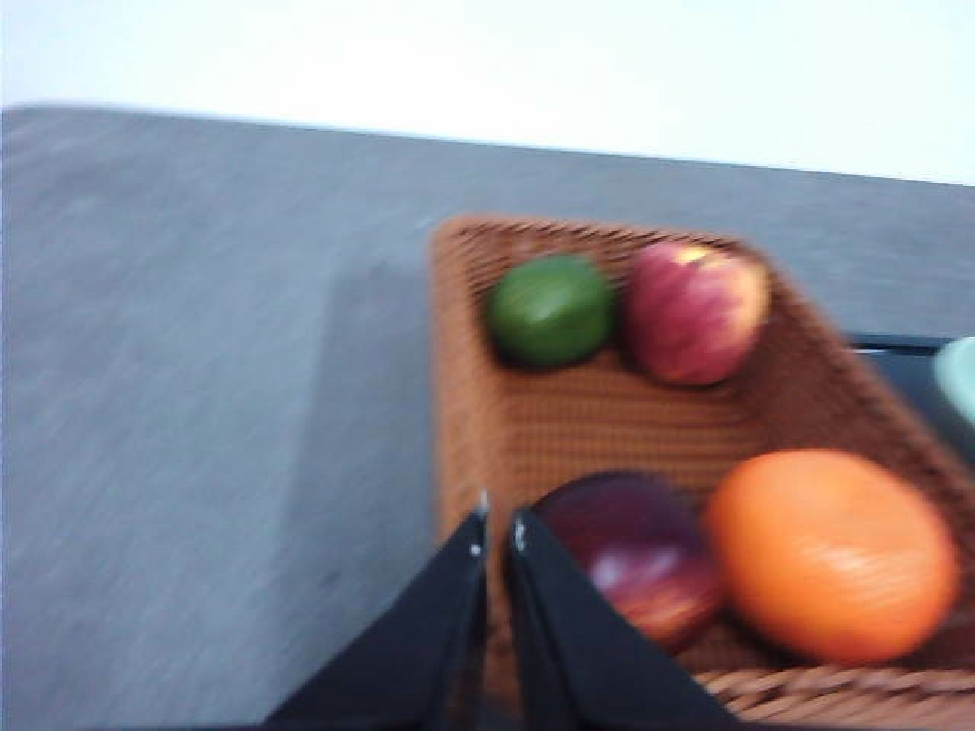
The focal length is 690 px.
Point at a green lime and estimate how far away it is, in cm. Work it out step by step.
Pixel: (553, 305)
Opposite edges: (491, 331), (613, 291)
Apparent size = √((613 − 491)² + (331 − 291)²) = 128 px
True size ≈ 6.9 cm
Distance from the camera = focal length × true size ÷ apparent size = 690 × 6.9 ÷ 128 = 37.2 cm
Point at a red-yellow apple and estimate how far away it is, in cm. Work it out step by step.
Pixel: (695, 305)
Opposite edges: (672, 381), (712, 246)
Apparent size = √((712 − 672)² + (381 − 246)²) = 141 px
True size ≈ 7.4 cm
Distance from the camera = focal length × true size ÷ apparent size = 690 × 7.4 ÷ 141 = 36.2 cm
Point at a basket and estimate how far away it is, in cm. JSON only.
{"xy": [520, 433], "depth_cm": 32.8}
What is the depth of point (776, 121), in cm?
72.9
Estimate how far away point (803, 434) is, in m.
0.325
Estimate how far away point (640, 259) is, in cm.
36.3
